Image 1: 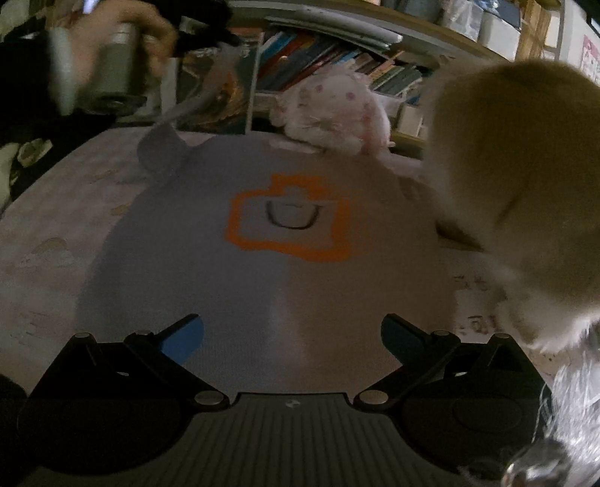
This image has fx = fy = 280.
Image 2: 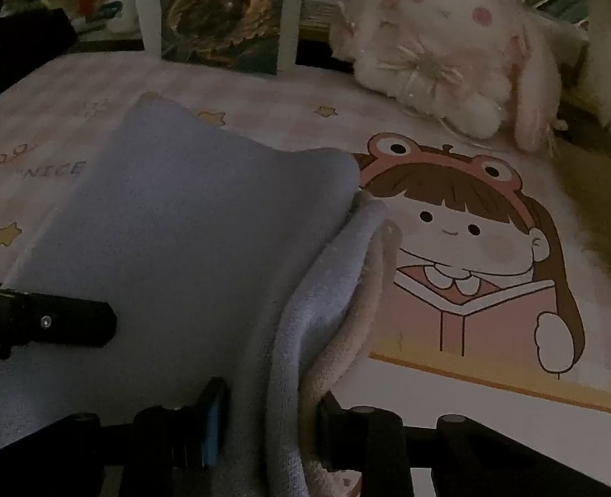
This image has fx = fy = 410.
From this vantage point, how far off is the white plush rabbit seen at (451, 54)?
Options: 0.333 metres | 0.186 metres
0.333 metres

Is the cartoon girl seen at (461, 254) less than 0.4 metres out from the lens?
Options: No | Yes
Yes

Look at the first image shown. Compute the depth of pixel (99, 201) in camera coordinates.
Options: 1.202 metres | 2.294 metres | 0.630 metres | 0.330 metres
0.330 metres

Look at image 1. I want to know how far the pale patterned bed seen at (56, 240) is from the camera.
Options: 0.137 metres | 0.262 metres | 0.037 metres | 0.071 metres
0.262 metres

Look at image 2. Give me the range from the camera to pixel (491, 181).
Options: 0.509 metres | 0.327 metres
0.327 metres

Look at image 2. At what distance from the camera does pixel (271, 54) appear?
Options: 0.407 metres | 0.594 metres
0.407 metres

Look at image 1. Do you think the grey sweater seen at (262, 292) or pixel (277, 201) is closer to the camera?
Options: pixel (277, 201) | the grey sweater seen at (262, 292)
the grey sweater seen at (262, 292)

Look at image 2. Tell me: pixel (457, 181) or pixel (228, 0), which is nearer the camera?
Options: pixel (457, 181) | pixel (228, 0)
pixel (457, 181)

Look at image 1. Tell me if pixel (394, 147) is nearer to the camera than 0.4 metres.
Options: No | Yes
No

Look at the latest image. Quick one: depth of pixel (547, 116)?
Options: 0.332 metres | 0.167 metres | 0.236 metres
0.332 metres

